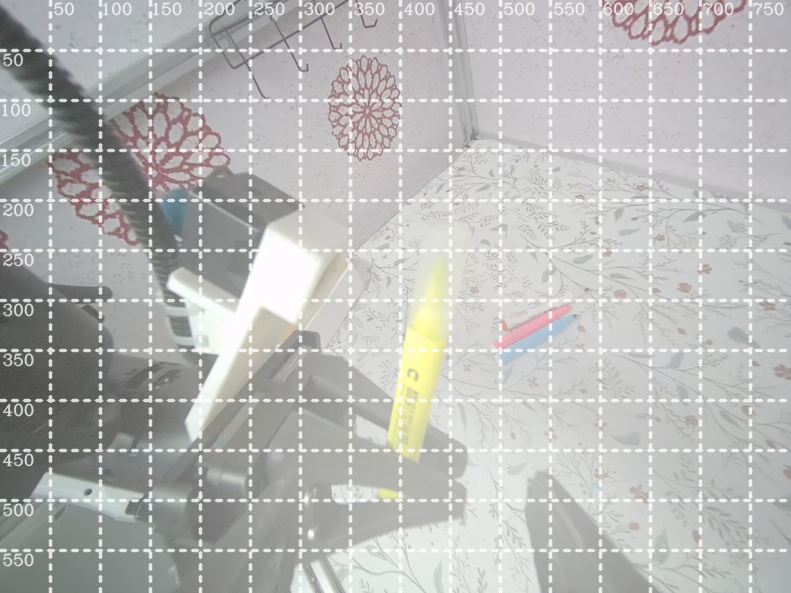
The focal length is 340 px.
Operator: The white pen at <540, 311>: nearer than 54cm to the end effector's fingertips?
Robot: Yes.
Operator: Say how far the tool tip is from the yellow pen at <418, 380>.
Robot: 3.7cm.
